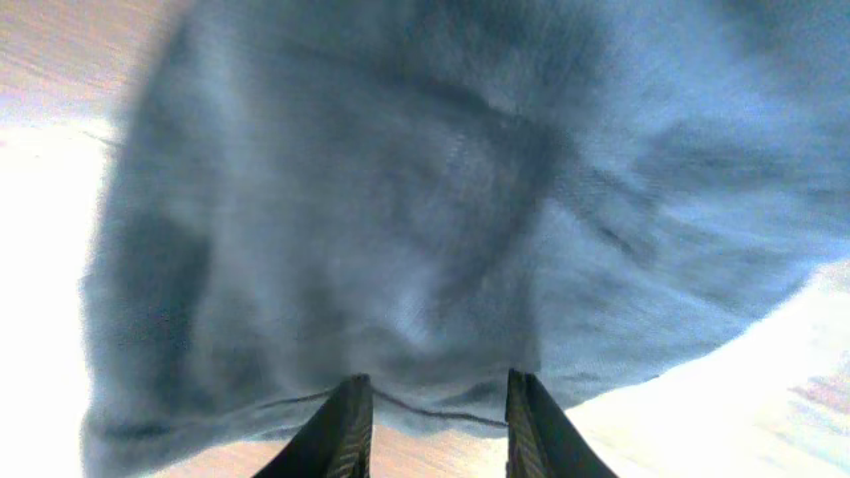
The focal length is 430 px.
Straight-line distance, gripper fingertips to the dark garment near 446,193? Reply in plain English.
The gap between the jaw tips and the dark garment near 446,193 is about 5.1 cm.
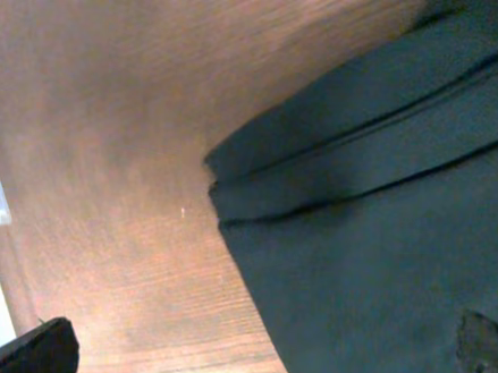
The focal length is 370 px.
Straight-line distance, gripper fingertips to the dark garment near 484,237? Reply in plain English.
The gap between the jaw tips and the dark garment near 484,237 is about 13.3 cm.
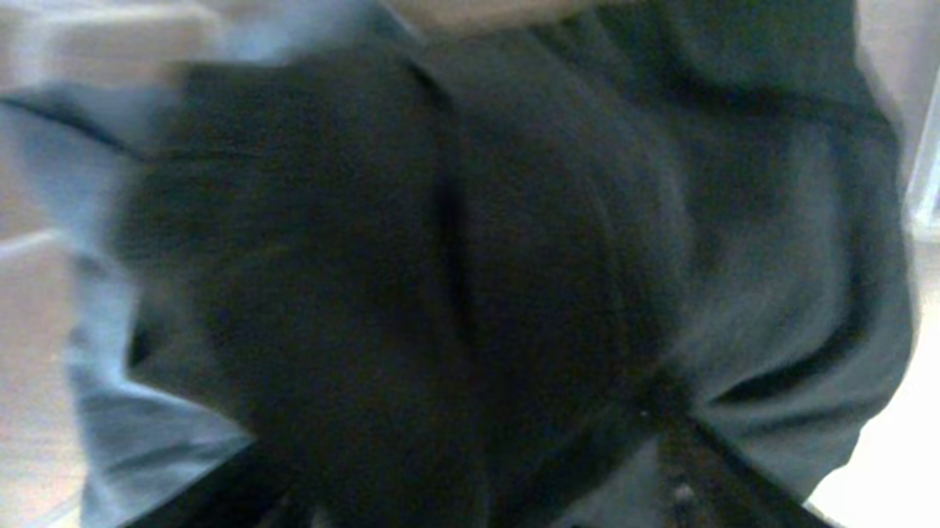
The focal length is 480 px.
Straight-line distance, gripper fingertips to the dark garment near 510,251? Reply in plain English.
The gap between the jaw tips and the dark garment near 510,251 is about 4.3 cm.
